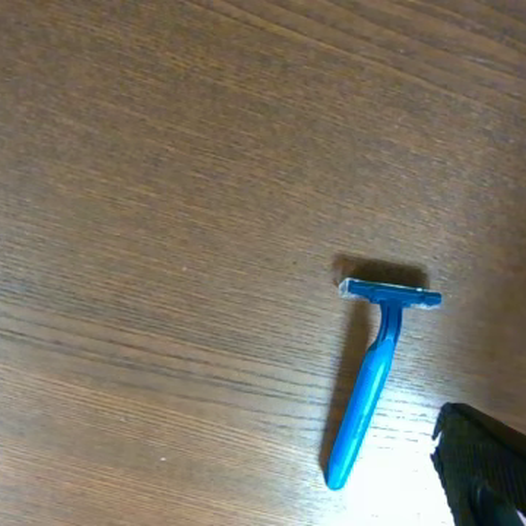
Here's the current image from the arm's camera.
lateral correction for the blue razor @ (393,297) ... Right
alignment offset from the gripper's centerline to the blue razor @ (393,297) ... 8 centimeters to the right and 3 centimeters down
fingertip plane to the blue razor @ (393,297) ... 11 centimeters
